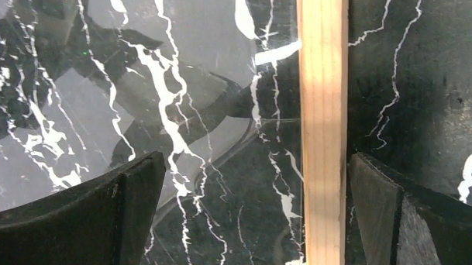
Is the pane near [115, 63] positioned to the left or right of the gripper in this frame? Going by the photo, left.
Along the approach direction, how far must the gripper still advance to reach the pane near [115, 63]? The pane near [115, 63]: 5.9 centimeters.
